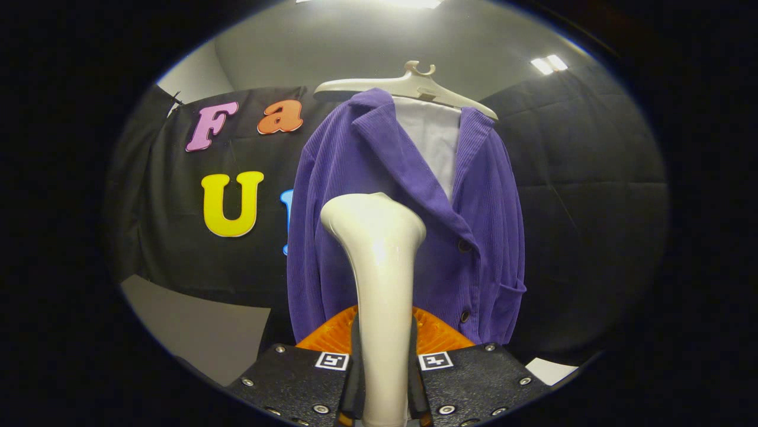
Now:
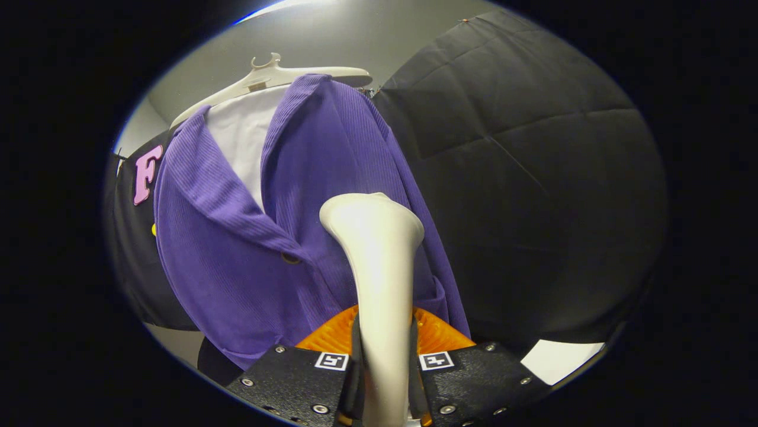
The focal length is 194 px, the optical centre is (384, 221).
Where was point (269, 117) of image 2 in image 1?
[450, 136]
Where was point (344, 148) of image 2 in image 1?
[499, 183]
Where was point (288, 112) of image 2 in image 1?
[477, 144]
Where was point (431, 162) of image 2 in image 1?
hidden
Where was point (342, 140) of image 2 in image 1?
[498, 177]
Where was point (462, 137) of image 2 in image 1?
[530, 180]
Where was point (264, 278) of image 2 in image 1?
[441, 258]
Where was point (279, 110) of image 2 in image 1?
[467, 137]
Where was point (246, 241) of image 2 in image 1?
[445, 233]
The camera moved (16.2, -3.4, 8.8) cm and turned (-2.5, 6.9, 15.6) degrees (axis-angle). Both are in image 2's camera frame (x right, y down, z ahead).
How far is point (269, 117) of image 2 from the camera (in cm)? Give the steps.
Same point in image 1: (450, 136)
Lens distortion: too large to triangulate
Depth by eye ≈ 17.1 cm
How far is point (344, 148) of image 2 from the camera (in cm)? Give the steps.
Same point in image 1: (499, 183)
Lens distortion: too large to triangulate
Depth by eye ≈ 18.4 cm
